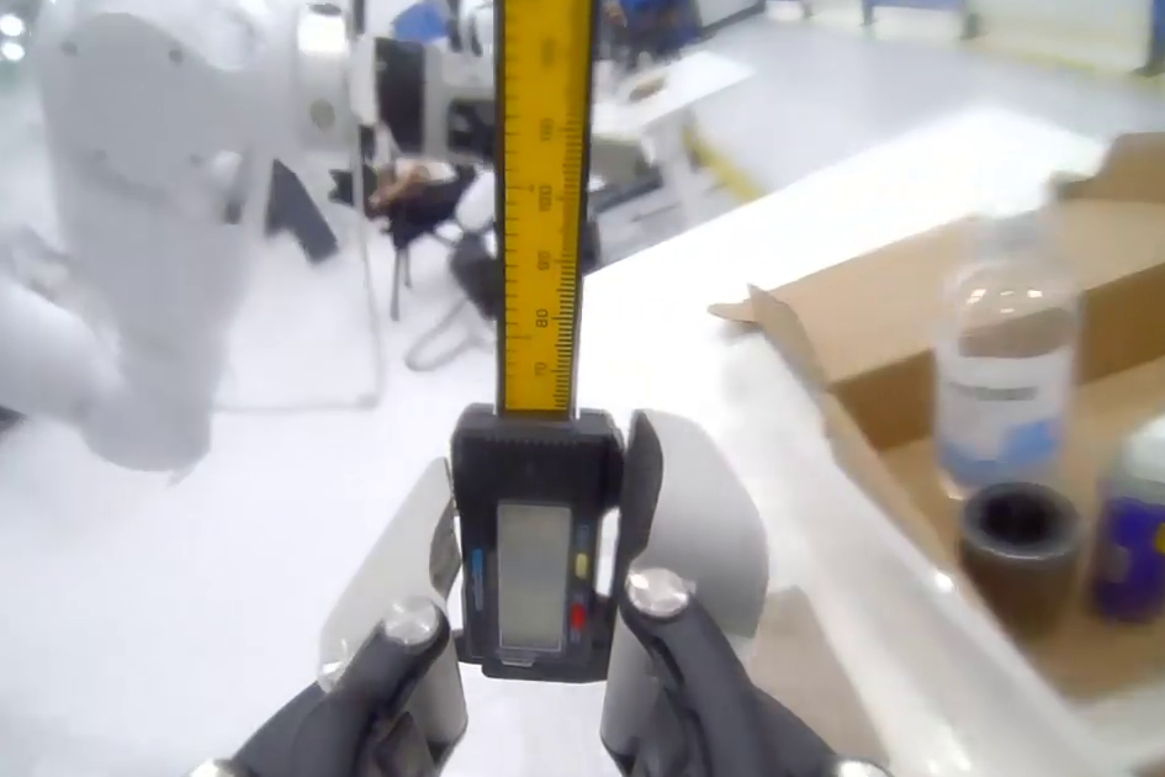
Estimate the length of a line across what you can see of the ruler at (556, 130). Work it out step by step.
True size ≈ 1.4 cm
Edges: (499, 128), (588, 132)
Size in pixels = √((588 - 499)² + (132 - 128)²) = 89 px
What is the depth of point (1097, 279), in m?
0.360
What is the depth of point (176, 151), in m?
0.301
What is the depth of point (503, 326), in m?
0.105
